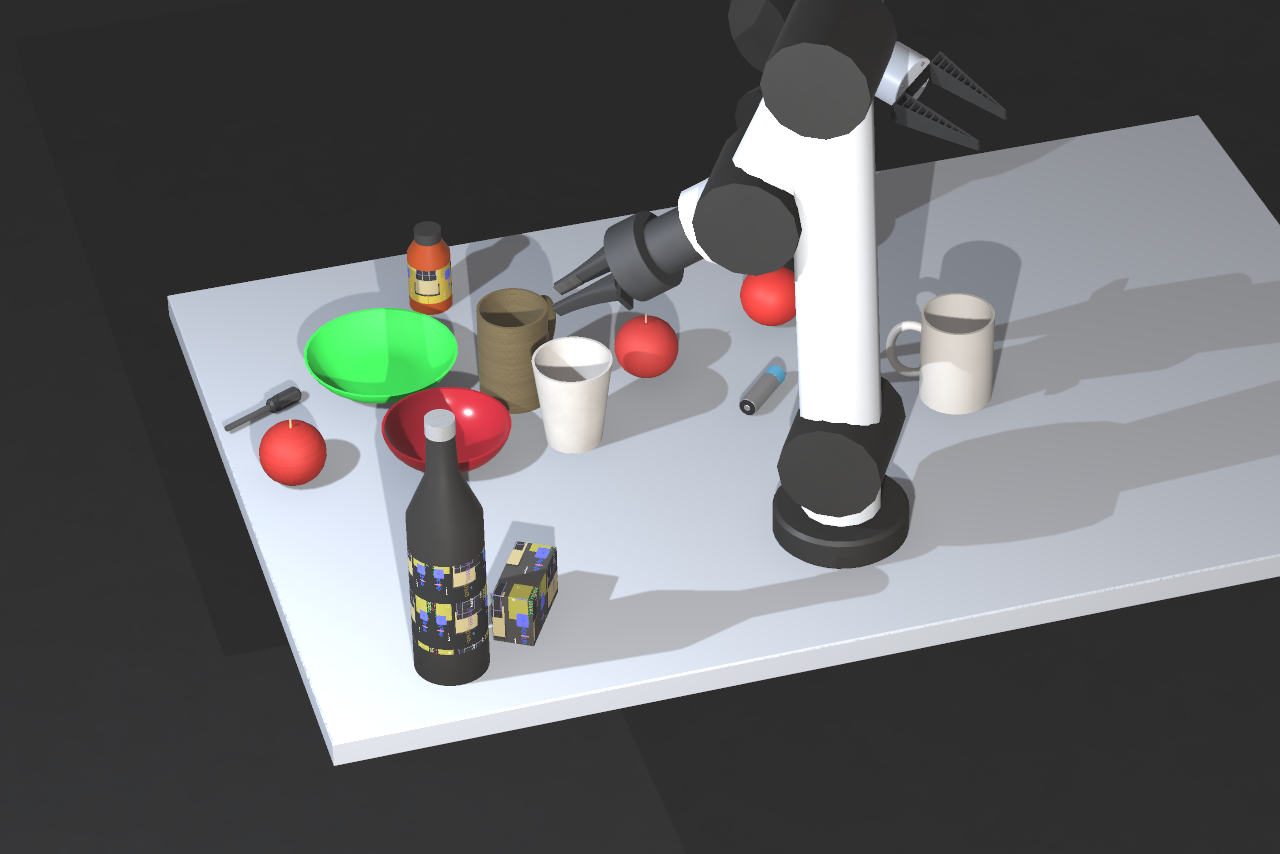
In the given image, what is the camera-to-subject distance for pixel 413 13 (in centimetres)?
697.8

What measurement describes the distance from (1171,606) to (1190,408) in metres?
1.04

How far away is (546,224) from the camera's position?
255.63 inches

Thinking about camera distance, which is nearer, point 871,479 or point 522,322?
point 871,479

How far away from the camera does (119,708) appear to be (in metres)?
5.62

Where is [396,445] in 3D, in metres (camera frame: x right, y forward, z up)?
(-0.257, 4.689, -0.020)

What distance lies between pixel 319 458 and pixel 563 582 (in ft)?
1.01

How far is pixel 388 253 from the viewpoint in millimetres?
6438

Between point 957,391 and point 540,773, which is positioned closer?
point 957,391

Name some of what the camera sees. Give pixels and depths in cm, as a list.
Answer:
- bottle (429, 270): 487.6 cm

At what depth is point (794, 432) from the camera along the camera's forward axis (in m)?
4.48

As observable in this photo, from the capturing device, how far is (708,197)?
170.57 inches

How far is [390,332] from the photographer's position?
15.938 feet

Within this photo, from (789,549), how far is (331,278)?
716 mm

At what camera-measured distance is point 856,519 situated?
4.53 m

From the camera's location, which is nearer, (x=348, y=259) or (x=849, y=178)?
(x=849, y=178)

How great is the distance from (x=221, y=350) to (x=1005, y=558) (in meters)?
0.92

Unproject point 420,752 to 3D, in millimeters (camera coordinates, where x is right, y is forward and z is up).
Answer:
(-274, 5544, -406)
